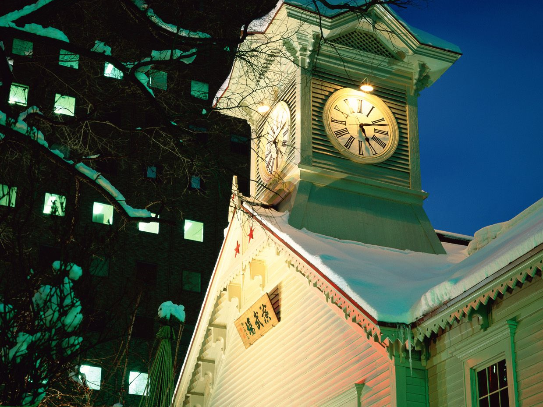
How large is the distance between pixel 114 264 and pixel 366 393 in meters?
35.2

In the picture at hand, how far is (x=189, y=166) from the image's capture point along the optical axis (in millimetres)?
12554

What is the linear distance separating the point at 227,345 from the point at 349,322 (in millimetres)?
7891

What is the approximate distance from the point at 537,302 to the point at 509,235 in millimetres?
2850

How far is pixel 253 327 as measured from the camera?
1960 cm

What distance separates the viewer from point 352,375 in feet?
49.5

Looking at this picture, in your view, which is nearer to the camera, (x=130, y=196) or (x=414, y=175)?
(x=414, y=175)

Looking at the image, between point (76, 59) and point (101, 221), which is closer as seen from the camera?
point (76, 59)

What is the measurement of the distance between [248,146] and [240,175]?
1629mm

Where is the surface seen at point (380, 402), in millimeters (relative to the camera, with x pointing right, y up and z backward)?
(1765, -3226, -14101)

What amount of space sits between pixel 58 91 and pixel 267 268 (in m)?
6.21

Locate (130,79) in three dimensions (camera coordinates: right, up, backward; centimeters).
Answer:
(-167, 147, -1043)

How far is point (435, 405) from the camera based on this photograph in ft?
44.3

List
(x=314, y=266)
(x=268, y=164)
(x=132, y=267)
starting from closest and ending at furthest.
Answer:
1. (x=314, y=266)
2. (x=268, y=164)
3. (x=132, y=267)

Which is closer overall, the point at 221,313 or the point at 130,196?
the point at 221,313

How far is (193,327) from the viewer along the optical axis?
158ft

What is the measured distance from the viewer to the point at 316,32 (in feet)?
67.0

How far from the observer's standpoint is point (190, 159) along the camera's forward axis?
11.5 metres

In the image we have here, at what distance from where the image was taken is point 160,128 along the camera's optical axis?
37.8 ft

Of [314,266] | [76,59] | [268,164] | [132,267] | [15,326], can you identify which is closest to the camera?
[15,326]

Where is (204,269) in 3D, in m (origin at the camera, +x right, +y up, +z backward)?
(-3.83, -3.74, -49.89)

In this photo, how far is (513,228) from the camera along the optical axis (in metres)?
15.0

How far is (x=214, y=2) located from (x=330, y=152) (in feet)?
31.1
